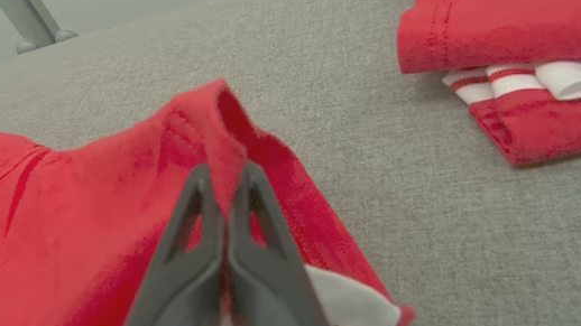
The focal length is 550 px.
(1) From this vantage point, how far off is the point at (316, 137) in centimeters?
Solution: 22 cm
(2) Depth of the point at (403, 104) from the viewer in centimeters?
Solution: 22 cm
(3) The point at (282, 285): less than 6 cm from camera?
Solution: Nope
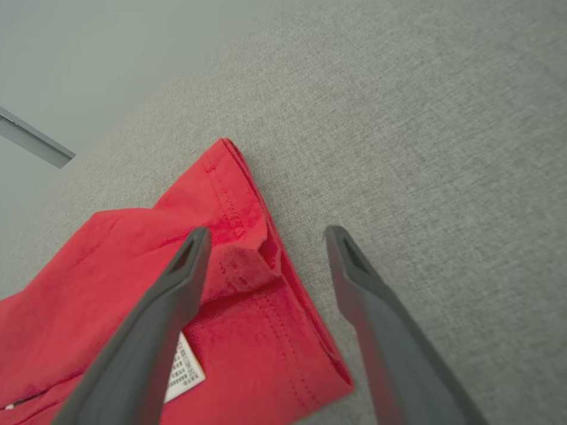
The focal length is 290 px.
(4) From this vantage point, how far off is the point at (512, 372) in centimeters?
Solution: 8 cm
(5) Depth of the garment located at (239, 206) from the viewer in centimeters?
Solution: 13 cm
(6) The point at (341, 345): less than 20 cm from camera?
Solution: Yep
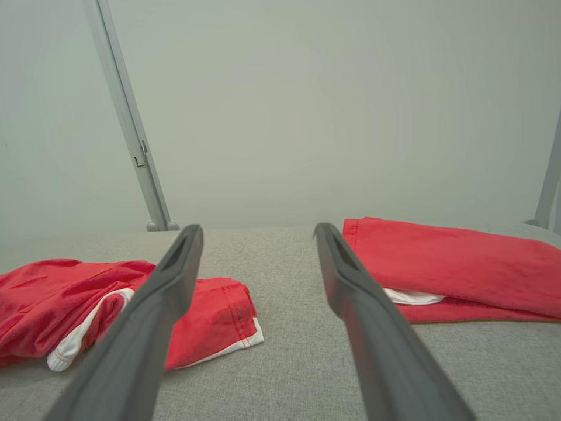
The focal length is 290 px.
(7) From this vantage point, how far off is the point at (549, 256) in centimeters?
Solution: 27 cm
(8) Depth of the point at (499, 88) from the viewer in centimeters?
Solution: 55 cm
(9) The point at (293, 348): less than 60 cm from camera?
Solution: Yep
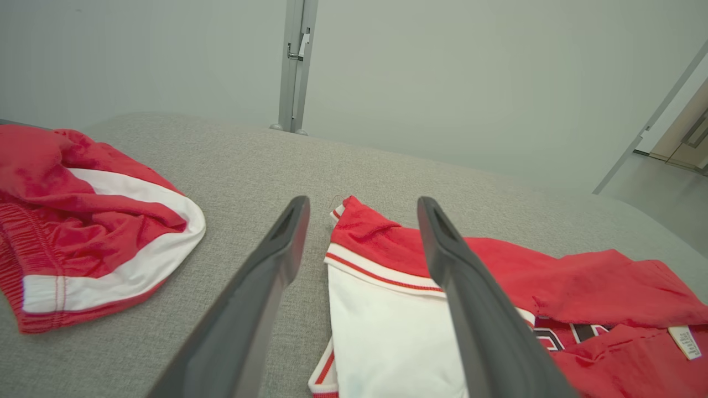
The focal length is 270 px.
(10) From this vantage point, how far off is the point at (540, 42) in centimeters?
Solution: 58 cm
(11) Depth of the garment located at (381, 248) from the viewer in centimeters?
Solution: 21 cm
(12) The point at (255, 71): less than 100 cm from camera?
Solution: Yep
